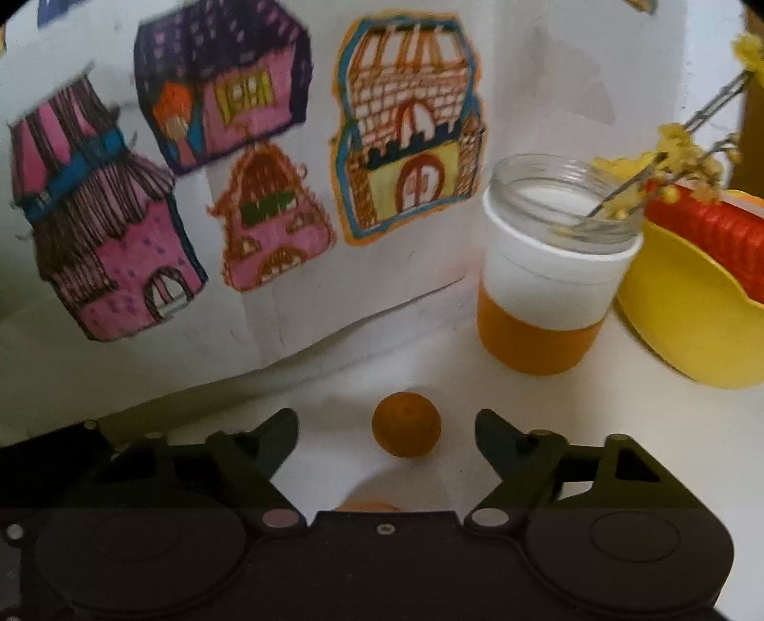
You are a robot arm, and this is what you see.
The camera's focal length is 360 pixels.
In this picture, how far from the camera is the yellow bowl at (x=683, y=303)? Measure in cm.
14.1 cm

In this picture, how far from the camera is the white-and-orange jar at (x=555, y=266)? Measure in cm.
14.1 cm

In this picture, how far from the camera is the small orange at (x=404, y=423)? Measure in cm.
16.0 cm

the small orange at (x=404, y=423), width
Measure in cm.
3.3 cm

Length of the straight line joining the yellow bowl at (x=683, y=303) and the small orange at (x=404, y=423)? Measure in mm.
162 mm

